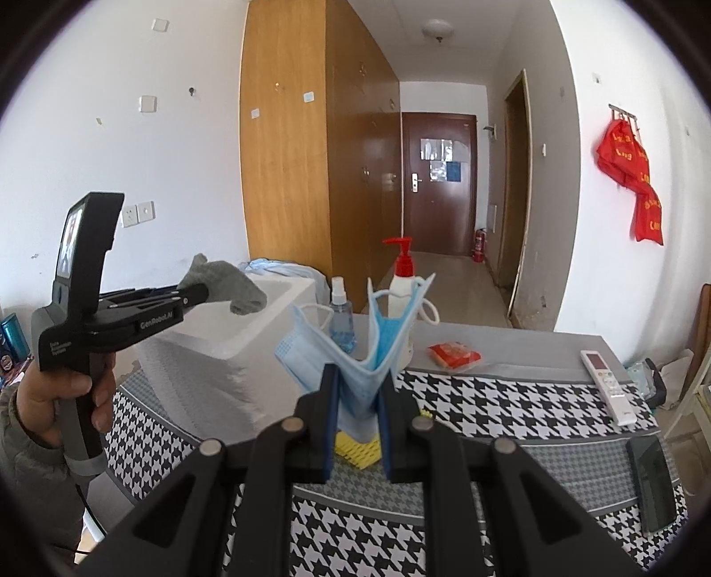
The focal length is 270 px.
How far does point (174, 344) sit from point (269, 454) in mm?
190

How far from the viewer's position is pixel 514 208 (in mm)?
2190

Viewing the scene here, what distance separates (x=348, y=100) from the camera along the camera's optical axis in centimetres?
137.4

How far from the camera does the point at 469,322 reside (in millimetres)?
1973

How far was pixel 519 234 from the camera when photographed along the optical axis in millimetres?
2265

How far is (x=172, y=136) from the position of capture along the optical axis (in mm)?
888

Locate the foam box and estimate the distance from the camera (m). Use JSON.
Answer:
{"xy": [213, 360], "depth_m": 0.184}

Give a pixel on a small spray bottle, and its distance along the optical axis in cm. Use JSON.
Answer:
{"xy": [340, 310], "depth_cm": 43.0}

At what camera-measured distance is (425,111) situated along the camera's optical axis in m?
2.902

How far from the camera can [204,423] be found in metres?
0.243

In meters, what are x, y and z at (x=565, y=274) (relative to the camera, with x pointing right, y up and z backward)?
(1.027, 0.135, -1.039)

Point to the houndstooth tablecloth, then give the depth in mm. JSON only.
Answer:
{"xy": [511, 409], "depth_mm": 308}

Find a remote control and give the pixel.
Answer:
(607, 386)

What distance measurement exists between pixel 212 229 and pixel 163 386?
130.6 cm

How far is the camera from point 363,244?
2.042m

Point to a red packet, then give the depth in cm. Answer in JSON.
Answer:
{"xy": [453, 355], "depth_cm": 39.5}

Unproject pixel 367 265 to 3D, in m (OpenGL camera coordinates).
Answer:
(0.089, 0.299, -2.196)

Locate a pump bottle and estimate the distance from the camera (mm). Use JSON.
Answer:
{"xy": [400, 275], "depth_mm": 364}

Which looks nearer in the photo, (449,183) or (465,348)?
(465,348)

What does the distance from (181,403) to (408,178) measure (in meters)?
3.735

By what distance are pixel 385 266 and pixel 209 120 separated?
222.1 cm

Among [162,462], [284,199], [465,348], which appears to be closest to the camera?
[162,462]

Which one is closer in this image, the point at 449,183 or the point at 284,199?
the point at 284,199
